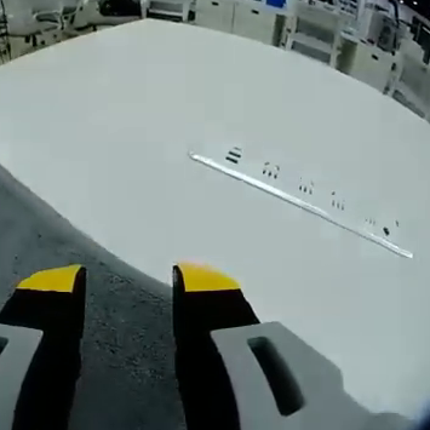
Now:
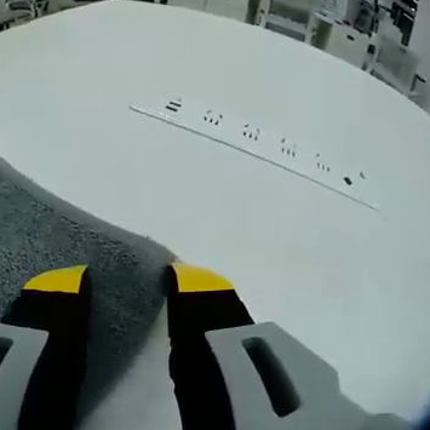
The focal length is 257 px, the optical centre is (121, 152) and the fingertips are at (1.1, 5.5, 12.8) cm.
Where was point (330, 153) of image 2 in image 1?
[348, 191]
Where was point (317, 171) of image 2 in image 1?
[335, 211]
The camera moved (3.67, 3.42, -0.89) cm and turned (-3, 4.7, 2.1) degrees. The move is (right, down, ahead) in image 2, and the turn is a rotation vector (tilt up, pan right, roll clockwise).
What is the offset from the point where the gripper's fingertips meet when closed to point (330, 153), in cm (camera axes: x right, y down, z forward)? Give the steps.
Match in image 1: (348, 191)
Lens distortion: too large to triangulate
Depth by eye ≈ 21.1 cm
Right of the camera ≈ 22.7 cm
Down from the camera ≈ 0.1 cm
From the fingertips = (right, down, depth) − fingertips = (22.7, 0.1, 21.1) − (1.1, 5.5, 12.8) = (21.6, -5.4, 8.3) cm
Would the fingertips close on that exact spot? no
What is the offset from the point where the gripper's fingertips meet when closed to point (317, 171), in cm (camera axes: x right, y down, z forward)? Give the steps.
Match in image 1: (335, 211)
Lens distortion: too large to triangulate
Depth by eye ≈ 19.1 cm
Right of the camera ≈ 18.7 cm
Down from the camera ≈ 1.8 cm
From the fingertips = (right, down, depth) − fingertips = (18.7, 1.8, 19.1) − (1.1, 5.5, 12.8) = (17.6, -3.7, 6.3) cm
Would the fingertips close on that exact spot? no
